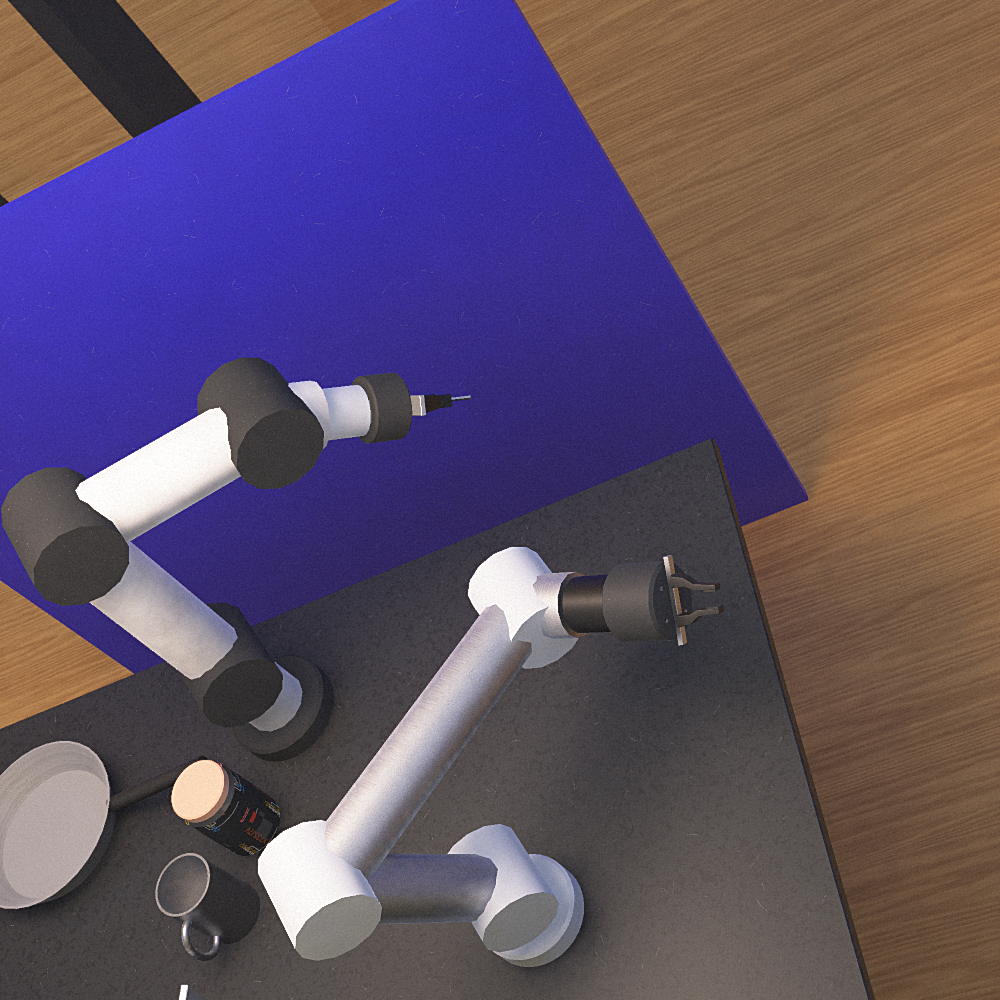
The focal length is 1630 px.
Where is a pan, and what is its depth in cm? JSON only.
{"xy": [60, 819], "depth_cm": 227.2}
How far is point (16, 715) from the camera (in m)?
3.364
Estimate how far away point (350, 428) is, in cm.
192.6
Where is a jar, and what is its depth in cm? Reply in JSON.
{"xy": [225, 807], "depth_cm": 201.0}
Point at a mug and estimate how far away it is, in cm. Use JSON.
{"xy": [217, 907], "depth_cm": 198.0}
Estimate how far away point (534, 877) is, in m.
1.764
